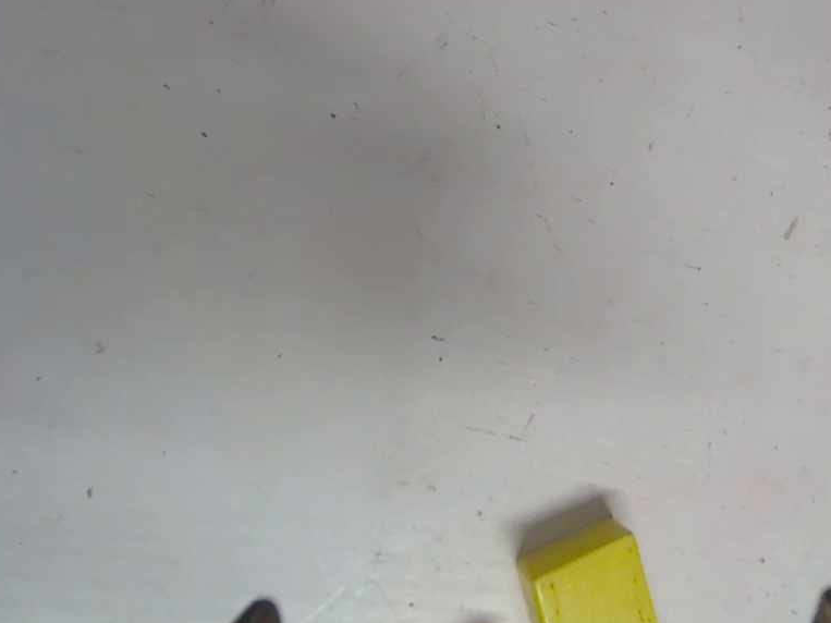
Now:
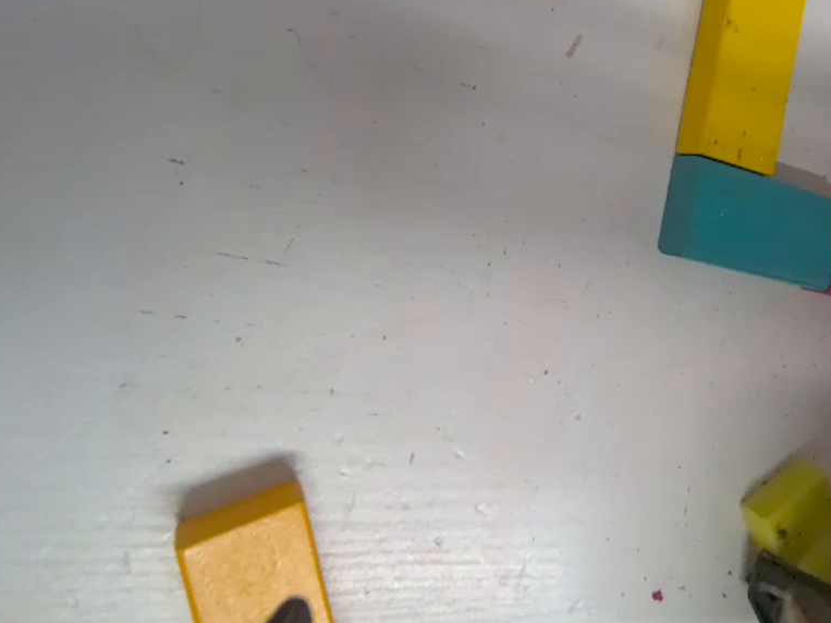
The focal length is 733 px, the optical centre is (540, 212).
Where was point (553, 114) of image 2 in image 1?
[772, 295]
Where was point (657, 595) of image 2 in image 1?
out of view
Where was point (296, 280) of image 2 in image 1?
[534, 456]
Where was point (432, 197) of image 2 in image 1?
[659, 376]
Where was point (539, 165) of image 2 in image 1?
[759, 345]
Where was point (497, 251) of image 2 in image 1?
[718, 431]
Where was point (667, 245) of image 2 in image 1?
out of view
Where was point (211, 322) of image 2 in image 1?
[457, 496]
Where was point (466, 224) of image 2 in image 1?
[690, 404]
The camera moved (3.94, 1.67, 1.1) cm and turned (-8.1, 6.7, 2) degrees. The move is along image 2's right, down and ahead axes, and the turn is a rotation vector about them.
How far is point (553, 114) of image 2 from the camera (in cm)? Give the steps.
In image 1: (772, 295)
Lens distortion: small
Corrected for the turn = (772, 295) rotated by (8.1, -6.7, -2) degrees = (680, 184)
Disparity in x = 680 − 553 = 127 px
Pixels from centre = 680 − 540 = 140 px
Depth = (focal length × move right − pixels from centre × move ahead) ÷ disparity = (733 × 3.94 − 140 × 1.1) ÷ 127 = (2888.02 − 154) ÷ 127 = 2734.02 ÷ 127 = 21.5 cm
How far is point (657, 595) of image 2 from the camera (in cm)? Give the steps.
In image 1: out of view, so can't triangulate
Depth ≈ 23.3 cm
